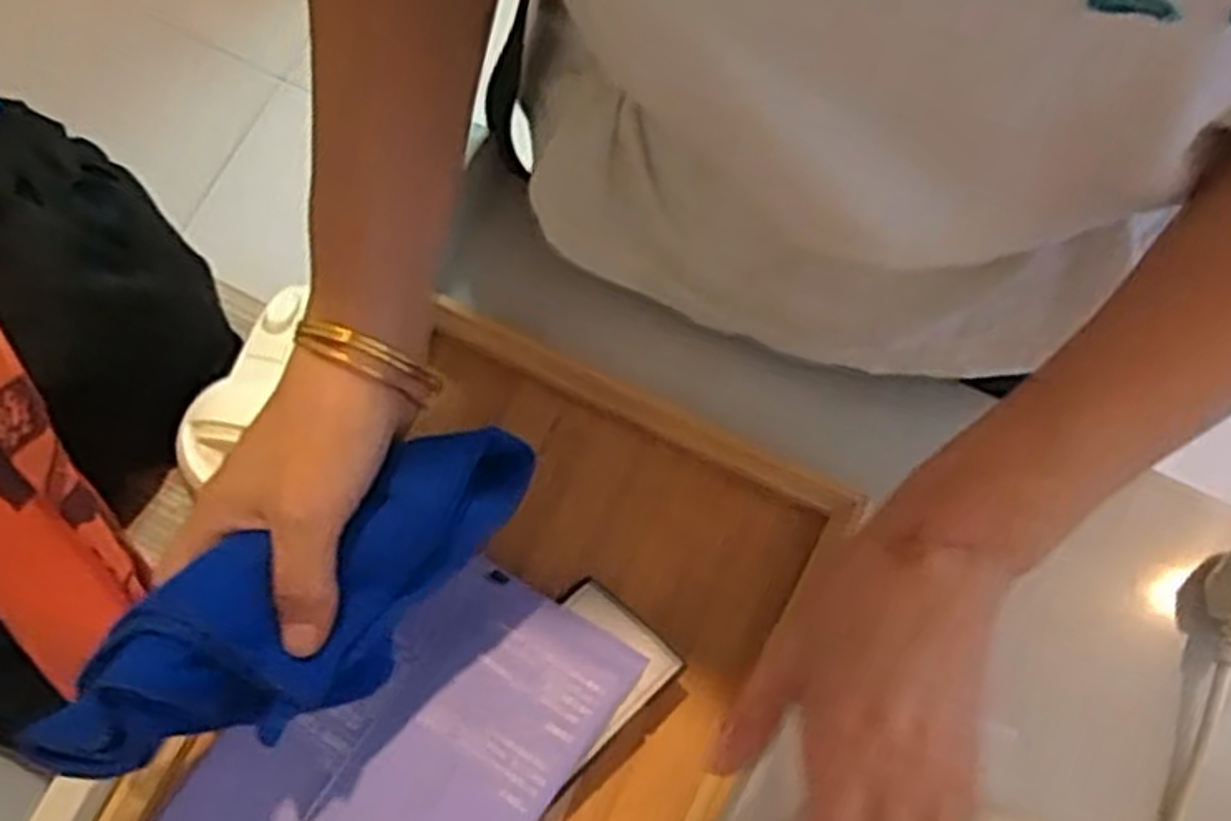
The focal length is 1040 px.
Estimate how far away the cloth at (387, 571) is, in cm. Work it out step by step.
Edge pixels: (23, 753), (534, 473)
Actual size ≈ 19.9 cm
Apparent size = √((534 - 23)² + (753 - 473)²) = 583 px
Depth = focal length · actual size / apparent size = 1040 · 19.9 / 583 = 35.5 cm
